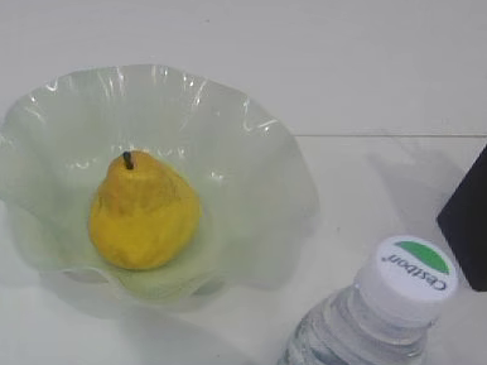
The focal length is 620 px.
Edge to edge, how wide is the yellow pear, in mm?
It measures about 68 millimetres.
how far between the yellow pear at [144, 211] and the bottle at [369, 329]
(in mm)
177 millimetres or so.
